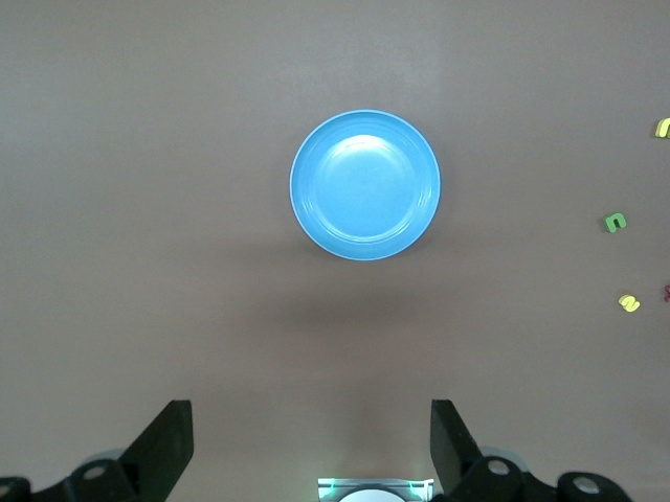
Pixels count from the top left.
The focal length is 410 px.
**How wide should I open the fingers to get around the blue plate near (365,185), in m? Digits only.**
0.199

